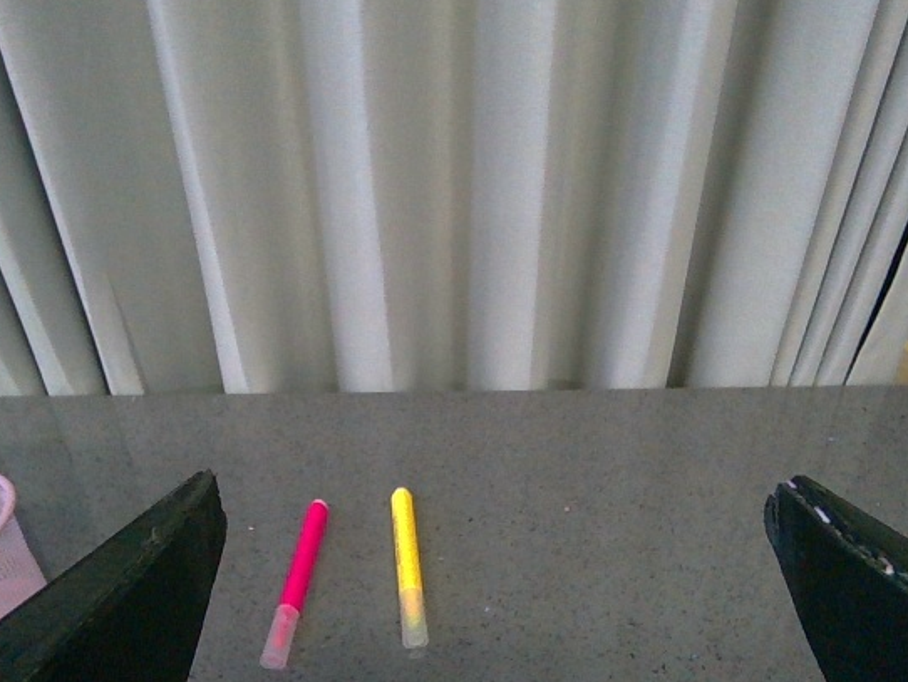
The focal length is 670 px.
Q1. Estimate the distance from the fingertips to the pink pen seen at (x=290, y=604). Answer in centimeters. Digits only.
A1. 37.2

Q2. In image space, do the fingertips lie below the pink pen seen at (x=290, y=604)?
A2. no

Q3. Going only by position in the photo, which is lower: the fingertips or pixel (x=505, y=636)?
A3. pixel (x=505, y=636)

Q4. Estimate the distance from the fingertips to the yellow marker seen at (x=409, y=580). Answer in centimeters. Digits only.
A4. 36.7

